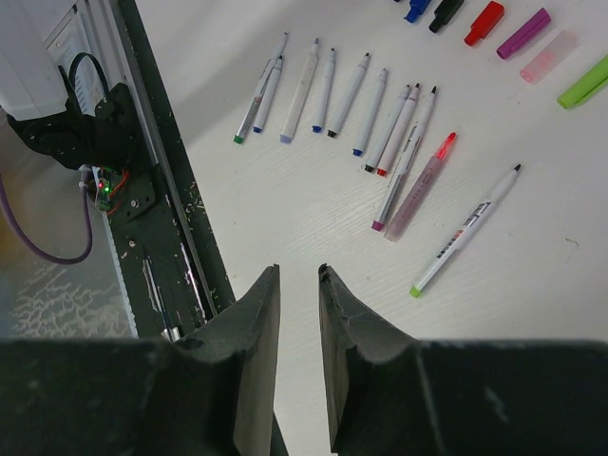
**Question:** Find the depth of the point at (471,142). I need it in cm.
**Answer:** about 30.7 cm

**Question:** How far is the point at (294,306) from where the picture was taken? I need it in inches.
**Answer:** about 14.8 in

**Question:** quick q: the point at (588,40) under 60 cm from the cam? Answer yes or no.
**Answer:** yes

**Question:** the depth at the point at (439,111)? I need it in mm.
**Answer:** about 320 mm

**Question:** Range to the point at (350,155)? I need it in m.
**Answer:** about 0.357 m

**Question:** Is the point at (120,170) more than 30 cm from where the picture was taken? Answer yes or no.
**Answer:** yes

